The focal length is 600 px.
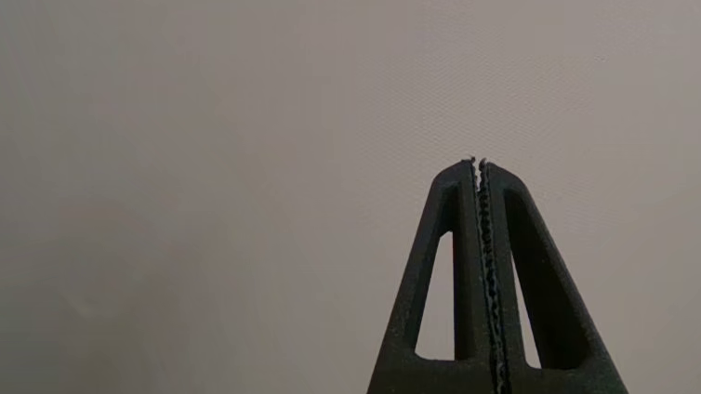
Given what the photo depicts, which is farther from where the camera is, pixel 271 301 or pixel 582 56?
pixel 271 301

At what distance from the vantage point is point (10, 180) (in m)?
0.462

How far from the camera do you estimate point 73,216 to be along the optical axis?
0.481 metres

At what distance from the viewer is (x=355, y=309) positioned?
512 mm

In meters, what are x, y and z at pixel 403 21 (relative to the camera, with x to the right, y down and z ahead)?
(0.029, -0.094, 0.323)

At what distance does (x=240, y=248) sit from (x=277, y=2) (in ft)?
0.689

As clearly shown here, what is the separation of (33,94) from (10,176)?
8.8 centimetres

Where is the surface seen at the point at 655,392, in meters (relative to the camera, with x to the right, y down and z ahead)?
(0.284, 0.182, 0.524)

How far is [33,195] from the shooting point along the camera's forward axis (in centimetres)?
47.0

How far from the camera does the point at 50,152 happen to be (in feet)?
1.426

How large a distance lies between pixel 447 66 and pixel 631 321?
0.273 meters

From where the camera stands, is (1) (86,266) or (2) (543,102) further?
(1) (86,266)

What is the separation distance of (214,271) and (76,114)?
6.35 inches

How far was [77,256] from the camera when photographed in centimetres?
51.5

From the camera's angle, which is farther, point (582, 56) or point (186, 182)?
point (186, 182)

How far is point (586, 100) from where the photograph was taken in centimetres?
33.3

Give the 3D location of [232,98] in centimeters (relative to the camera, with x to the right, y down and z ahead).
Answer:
(-7.0, -6.0, 37.7)

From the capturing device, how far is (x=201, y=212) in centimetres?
45.4

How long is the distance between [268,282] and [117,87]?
19.3 centimetres

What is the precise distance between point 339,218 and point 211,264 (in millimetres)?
125

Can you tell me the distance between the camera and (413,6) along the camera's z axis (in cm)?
31.6
